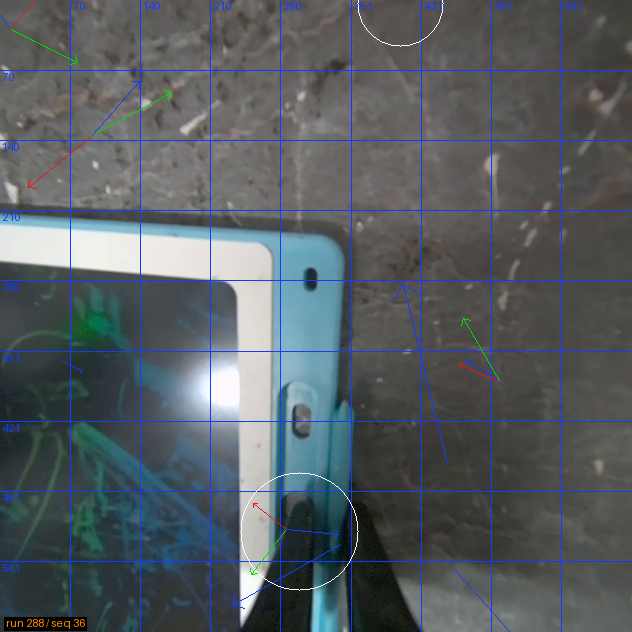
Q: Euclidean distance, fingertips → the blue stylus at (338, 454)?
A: 2.0 cm.
